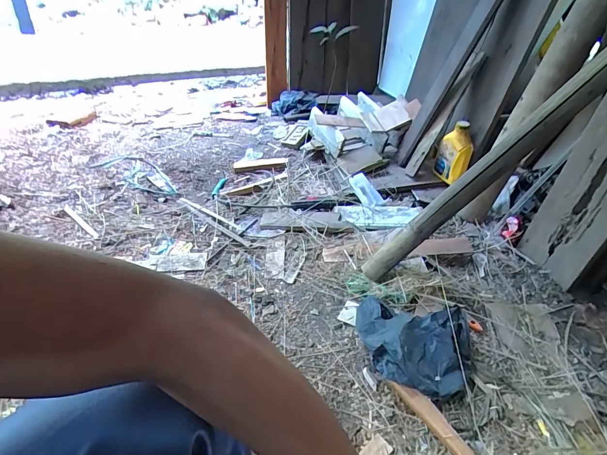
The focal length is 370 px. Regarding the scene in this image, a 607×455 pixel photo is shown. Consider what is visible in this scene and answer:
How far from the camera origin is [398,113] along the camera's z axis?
138.8 centimetres

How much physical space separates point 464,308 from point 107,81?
211.1cm

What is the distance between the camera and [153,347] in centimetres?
18.4

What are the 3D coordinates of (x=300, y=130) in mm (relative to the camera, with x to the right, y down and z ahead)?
(-15, -419, 1582)

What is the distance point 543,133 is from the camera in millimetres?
754

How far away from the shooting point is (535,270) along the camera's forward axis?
0.979 meters

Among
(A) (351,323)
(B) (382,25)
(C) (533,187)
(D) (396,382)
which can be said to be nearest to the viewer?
(D) (396,382)

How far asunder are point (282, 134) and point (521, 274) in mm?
1096

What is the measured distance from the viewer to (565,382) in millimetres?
719

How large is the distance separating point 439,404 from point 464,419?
5.1 cm

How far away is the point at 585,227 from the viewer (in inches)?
34.38

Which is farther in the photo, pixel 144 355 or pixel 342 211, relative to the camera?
pixel 342 211

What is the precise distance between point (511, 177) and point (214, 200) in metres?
0.959

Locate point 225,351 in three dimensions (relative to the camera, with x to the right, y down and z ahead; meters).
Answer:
(-0.044, 0.069, 0.204)

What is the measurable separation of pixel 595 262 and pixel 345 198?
683mm

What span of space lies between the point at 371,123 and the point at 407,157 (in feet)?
0.601

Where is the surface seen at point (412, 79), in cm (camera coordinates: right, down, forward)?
(55.4, -75.6, 186.4)

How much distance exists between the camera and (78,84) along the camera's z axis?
6.674 feet

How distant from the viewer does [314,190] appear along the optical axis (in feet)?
4.400

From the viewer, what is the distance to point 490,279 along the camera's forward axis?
950mm

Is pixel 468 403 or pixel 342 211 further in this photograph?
pixel 342 211

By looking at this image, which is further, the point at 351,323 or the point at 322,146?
the point at 322,146

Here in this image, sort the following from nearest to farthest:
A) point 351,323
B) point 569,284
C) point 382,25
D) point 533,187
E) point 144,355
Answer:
point 144,355 < point 351,323 < point 569,284 < point 533,187 < point 382,25
